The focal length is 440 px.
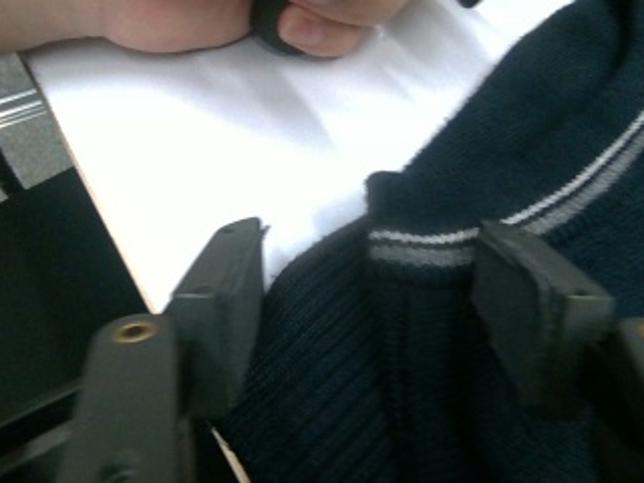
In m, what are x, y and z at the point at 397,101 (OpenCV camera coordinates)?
(0.025, -0.046, 0.144)

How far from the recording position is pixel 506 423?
0.266ft

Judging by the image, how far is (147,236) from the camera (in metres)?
0.114

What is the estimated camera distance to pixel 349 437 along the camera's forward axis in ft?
0.282

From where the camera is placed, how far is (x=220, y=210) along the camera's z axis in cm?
12.0

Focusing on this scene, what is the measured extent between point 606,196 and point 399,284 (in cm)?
6.7

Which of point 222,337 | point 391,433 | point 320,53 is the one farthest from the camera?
point 320,53

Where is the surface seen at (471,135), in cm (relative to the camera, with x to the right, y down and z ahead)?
(4.6, -3.2, 13.1)

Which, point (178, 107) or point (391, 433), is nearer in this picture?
point (391, 433)

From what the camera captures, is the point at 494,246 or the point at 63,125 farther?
the point at 63,125

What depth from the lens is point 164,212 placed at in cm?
11.8

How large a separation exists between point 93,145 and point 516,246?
11.4cm

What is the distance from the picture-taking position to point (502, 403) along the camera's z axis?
8.3cm

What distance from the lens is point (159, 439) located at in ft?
0.153

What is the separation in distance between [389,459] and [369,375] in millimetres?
17

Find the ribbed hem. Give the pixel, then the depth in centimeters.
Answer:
(391, 353), 9.5 centimeters

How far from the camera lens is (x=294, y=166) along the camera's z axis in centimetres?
12.8

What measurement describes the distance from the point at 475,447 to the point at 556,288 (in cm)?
3.6
